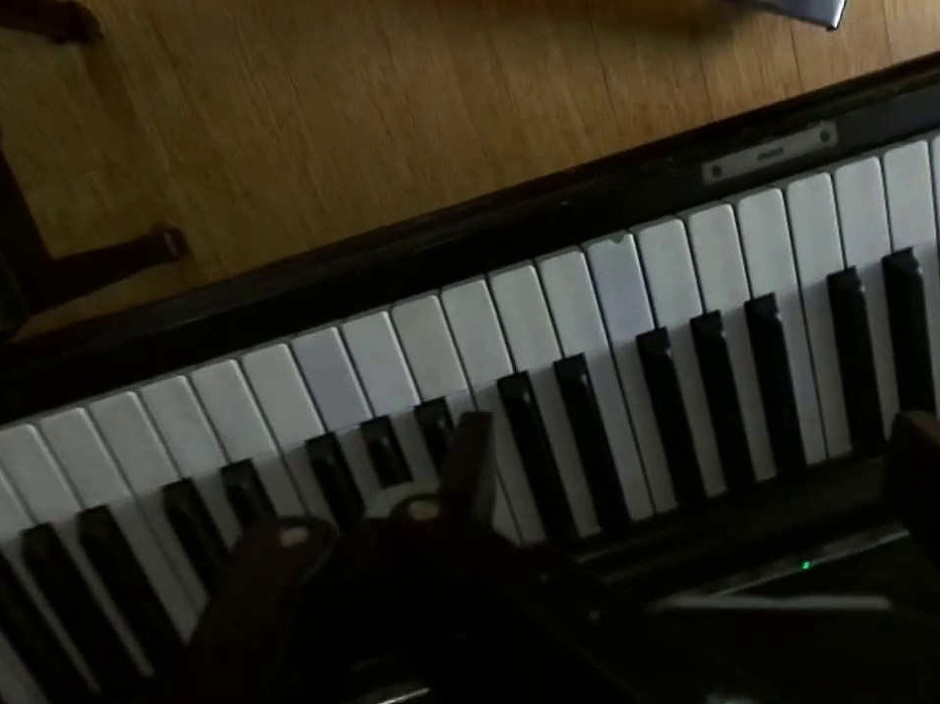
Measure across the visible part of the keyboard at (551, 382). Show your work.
Real span ≈ 18.7 cm
Opposite edges: (499, 193), (597, 547)
Span in the image = √((597 - 499)² + (547 - 193)²) = 367 px
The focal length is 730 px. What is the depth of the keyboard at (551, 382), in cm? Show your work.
Depth = focal length · real span / span in the image = 730 · 18.7 / 367 = 37.2 cm
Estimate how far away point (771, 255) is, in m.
0.337
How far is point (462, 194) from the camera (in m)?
1.033
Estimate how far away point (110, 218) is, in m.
0.998
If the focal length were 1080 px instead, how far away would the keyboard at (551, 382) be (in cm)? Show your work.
Depth = focal length · real span / span in the image = 1080 · 18.7 / 367 = 55.0 cm
